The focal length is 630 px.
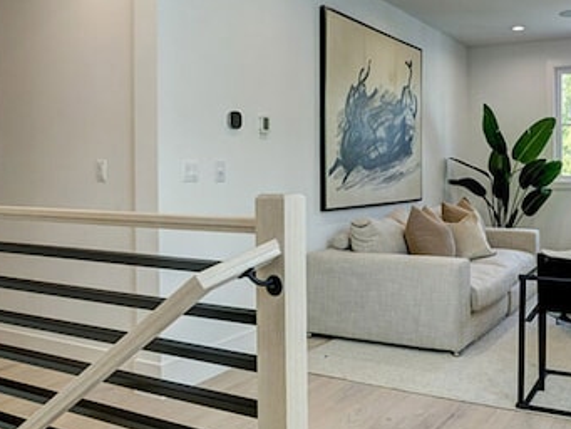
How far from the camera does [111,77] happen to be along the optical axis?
3.52 meters

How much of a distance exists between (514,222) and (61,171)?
4.74 meters

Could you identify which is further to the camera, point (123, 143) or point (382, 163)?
point (382, 163)

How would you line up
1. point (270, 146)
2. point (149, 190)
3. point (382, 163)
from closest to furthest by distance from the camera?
1. point (149, 190)
2. point (270, 146)
3. point (382, 163)

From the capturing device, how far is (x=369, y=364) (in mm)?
3738

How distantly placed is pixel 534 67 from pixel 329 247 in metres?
3.74

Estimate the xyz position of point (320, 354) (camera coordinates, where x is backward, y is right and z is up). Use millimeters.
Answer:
(-3967, 229, -856)

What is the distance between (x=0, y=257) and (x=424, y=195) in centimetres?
367

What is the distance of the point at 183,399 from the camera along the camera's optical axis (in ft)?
5.85

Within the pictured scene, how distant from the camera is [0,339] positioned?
4226mm

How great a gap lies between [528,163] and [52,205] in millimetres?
4573

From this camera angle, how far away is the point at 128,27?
11.3 feet

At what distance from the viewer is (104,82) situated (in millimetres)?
3560

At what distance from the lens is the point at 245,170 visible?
3.81 m

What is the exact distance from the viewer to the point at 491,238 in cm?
567

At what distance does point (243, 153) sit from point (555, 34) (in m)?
4.30

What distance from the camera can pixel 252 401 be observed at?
5.25 ft

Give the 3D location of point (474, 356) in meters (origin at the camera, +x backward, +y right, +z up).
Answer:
(-3.79, 1.15, -0.86)

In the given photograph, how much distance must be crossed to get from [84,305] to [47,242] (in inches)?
16.9

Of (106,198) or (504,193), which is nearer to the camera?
(106,198)

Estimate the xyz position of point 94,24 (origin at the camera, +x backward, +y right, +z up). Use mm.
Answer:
(-3611, -1037, 1054)

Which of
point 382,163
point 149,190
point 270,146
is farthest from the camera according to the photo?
point 382,163
